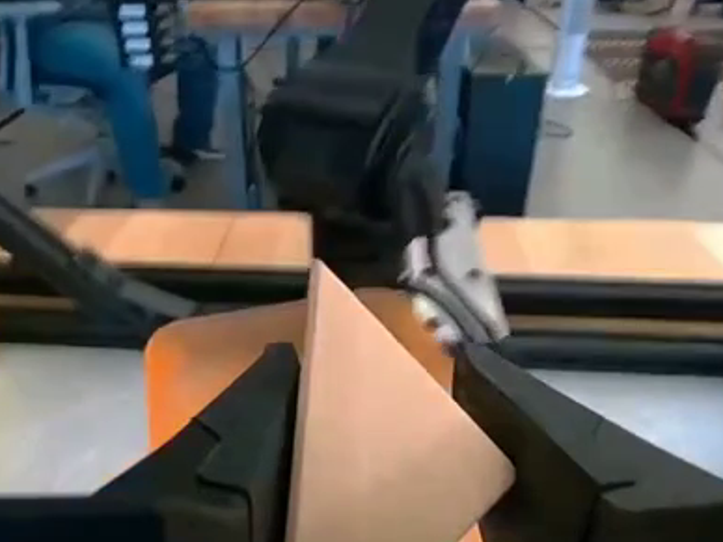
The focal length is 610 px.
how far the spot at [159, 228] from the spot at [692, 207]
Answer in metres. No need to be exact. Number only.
2.40

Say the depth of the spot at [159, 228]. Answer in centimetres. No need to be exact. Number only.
47

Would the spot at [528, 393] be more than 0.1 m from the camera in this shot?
Nope.

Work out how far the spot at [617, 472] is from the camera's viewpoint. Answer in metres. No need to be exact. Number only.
0.06

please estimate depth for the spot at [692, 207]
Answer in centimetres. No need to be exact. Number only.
239

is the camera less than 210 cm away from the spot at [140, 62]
Yep.

